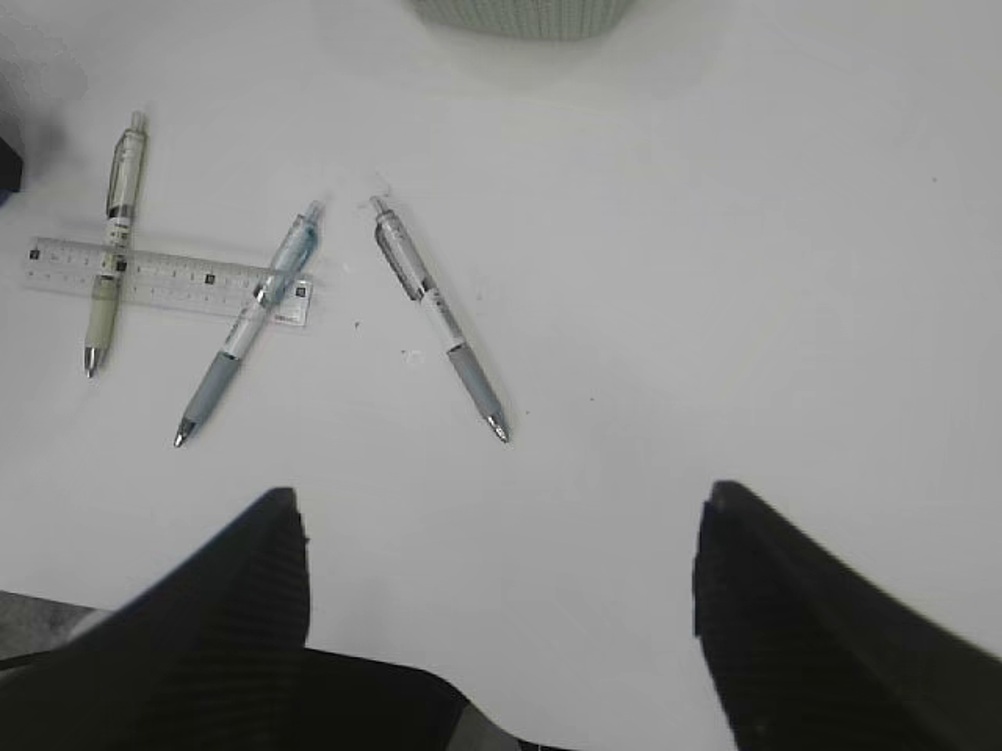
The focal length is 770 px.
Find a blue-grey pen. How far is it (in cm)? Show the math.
Pixel: (301, 241)
Edge pixels: (178, 446), (321, 207)
Size in pixels = sqrt((321 - 178)^2 + (446 - 207)^2) = 279 px
Actual size ≈ 14.9 cm
Distance from the camera = focal length * actual size / size in pixels = 770 * 14.9 / 279 = 41.1 cm
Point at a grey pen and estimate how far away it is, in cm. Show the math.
Pixel: (395, 241)
Edge pixels: (371, 199), (505, 442)
Size in pixels = sqrt((505 - 371)^2 + (442 - 199)^2) = 277 px
Actual size ≈ 15.0 cm
Distance from the camera = focal length * actual size / size in pixels = 770 * 15.0 / 277 = 41.7 cm
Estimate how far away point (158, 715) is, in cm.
7.1
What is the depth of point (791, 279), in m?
0.393
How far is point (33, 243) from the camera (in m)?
0.437
